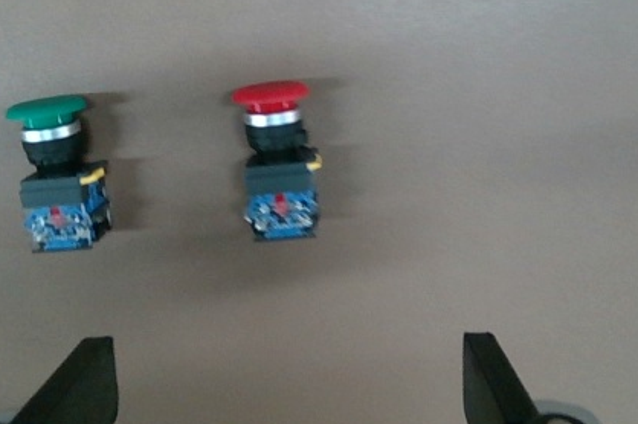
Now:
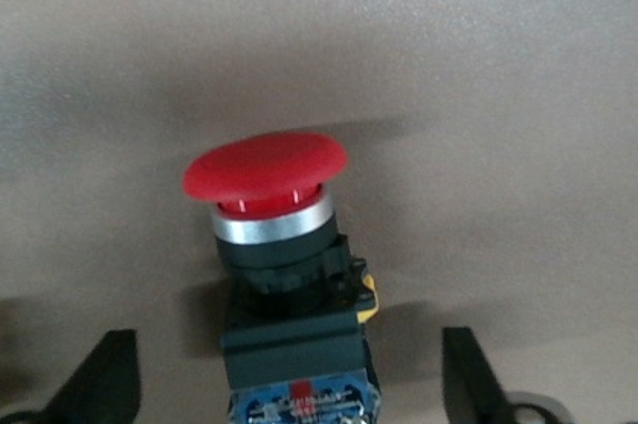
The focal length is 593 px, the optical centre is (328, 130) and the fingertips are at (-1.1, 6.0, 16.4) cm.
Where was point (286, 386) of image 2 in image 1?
[272, 196]
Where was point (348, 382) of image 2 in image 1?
[302, 197]
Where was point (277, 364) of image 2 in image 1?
[269, 185]
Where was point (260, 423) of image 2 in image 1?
[259, 215]
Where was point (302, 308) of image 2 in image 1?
[282, 159]
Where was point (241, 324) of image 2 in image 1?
[253, 164]
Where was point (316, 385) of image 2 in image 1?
[286, 197]
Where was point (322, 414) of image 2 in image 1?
[289, 212]
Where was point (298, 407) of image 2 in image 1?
[278, 208]
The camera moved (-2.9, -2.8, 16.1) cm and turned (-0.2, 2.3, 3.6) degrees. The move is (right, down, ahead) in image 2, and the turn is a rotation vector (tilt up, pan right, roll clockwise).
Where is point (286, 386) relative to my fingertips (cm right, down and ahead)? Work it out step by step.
Match in image 1: (272, 196)
Lens distortion: small
With the camera's turn undone = (272, 196) rotated by (0.2, -2.3, -3.6) degrees = (252, 198)
Disparity in y = 198 - 386 = -188 px
Pixels from centre = 198 - 130 = 68 px
Depth = (focal length · move down - pixels from centre · move ahead) / disparity = (593 · (-2.8) - 68 · 16.1) / (-188) = (-1660.4 - 1094.8) / (-188) = -2755.2 / (-188) = 14.7 cm
Right of the camera = (x - centre x) · depth / focal length = (286 - 328) · 14.7 / 593 = -1.0 cm
Down from the camera = (y - centre y) · depth / focal length = (386 - 130) · 14.7 / 593 = 6.3 cm
Offset = (right, down, depth) - fingertips = (-1.0, 6.3, 14.7) - (-1.1, 6.0, 16.4) = (0.1, 0.3, -1.7) cm
Would the fingertips close on that exact spot? yes
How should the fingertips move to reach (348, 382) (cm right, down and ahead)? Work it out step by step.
Match in image 1: (302, 197)
Lens distortion: small
With the camera's turn undone = (302, 197) rotated by (0.2, -2.3, -3.6) degrees = (282, 197)
Disparity in y = 197 - 382 = -185 px
Pixels from centre = 197 - 130 = 67 px
Depth = (focal length · move down - pixels from centre · move ahead) / disparity = (593 · (-2.8) - 67 · 16.1) / (-185) = (-1660.4 - 1078.7) / (-185) = -2739.1 / (-185) = 14.8 cm
Right of the camera = (x - centre x) · depth / focal length = (348 - 328) · 14.8 / 593 = 0.5 cm
Down from the camera = (y - centre y) · depth / focal length = (382 - 130) · 14.8 / 593 = 6.3 cm
Offset = (right, down, depth) - fingertips = (0.5, 6.3, 14.8) - (-1.1, 6.0, 16.4) = (1.6, 0.3, -1.6) cm
Would the fingertips close on that exact spot? yes
